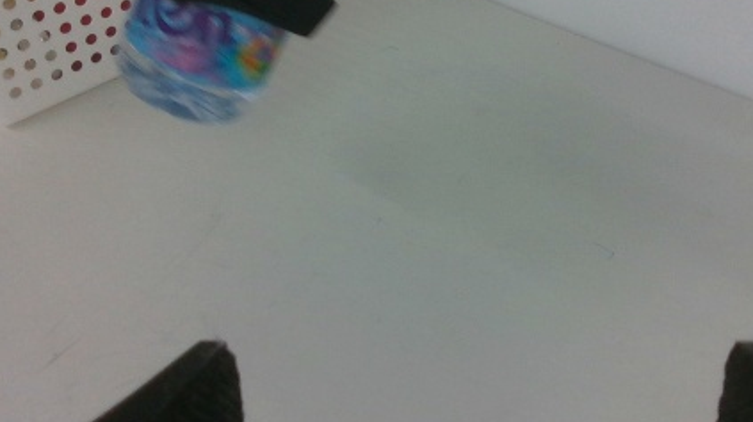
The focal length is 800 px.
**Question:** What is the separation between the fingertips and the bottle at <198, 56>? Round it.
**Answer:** 0.27 m

